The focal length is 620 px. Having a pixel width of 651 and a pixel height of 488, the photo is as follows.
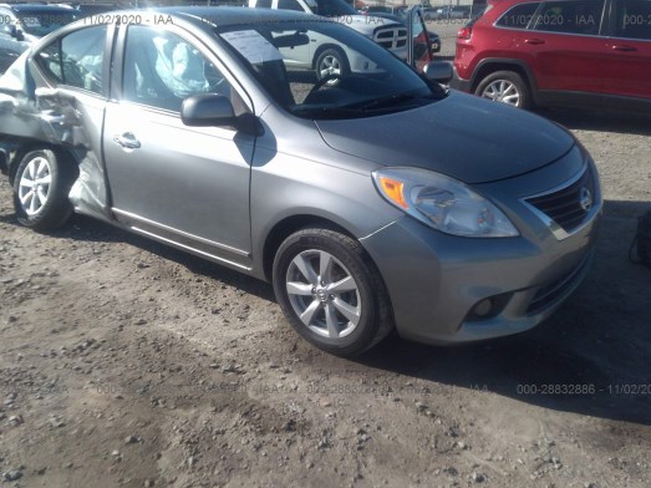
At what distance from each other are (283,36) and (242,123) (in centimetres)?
93

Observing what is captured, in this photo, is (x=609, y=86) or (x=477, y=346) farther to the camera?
(x=609, y=86)

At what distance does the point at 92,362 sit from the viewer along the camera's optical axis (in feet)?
10.9

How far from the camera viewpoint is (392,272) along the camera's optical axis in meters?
2.95

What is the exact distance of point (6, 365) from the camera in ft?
10.7

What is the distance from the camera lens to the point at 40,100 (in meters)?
4.63

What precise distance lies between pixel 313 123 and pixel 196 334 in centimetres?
138

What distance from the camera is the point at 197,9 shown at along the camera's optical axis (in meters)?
4.11

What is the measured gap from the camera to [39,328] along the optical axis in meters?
3.64

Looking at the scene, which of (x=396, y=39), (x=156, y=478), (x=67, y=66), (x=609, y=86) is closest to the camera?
(x=156, y=478)

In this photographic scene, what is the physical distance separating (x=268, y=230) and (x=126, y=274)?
1510 millimetres

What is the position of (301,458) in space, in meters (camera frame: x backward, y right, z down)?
(-2.65, -0.10, 0.91)

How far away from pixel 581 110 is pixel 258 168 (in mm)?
6305

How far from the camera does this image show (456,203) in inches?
115

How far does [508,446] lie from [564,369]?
2.36 ft

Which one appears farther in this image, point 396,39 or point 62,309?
point 396,39

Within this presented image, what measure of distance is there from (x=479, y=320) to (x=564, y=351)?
737 millimetres

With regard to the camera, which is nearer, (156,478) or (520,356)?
(156,478)

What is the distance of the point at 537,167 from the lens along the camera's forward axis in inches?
127

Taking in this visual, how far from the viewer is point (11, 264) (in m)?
4.47

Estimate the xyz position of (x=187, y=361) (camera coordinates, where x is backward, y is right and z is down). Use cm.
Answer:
(-334, -74, 63)

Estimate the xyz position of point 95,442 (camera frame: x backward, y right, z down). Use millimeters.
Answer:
(-2735, -1020, 880)

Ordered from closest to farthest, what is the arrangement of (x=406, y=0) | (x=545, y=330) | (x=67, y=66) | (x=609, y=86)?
(x=545, y=330), (x=67, y=66), (x=609, y=86), (x=406, y=0)
